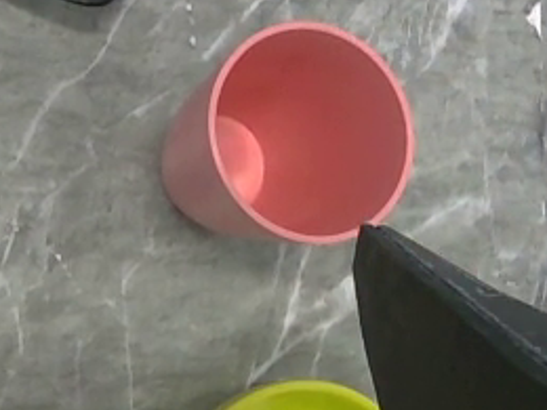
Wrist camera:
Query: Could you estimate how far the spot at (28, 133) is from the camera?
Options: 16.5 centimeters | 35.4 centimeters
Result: 35.4 centimeters
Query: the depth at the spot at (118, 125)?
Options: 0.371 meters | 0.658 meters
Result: 0.371 meters
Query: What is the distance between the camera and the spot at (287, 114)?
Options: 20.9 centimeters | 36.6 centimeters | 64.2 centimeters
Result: 36.6 centimeters
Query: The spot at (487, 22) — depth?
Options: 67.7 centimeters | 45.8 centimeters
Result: 45.8 centimeters
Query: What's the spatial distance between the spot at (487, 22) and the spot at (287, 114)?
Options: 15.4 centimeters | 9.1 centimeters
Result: 15.4 centimeters
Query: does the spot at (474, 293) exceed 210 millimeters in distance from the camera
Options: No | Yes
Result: No
